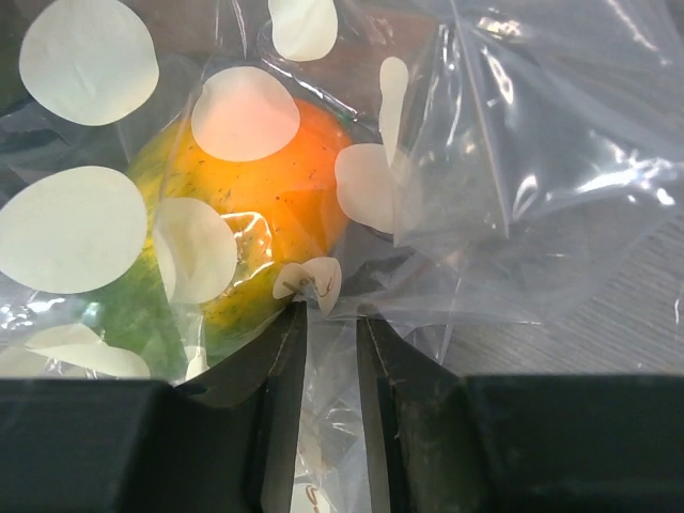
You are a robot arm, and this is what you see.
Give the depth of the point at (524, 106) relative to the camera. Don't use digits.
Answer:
Thirteen centimetres.
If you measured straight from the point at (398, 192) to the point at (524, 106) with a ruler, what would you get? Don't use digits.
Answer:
Five centimetres.
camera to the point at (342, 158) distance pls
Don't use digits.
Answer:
Thirteen centimetres.
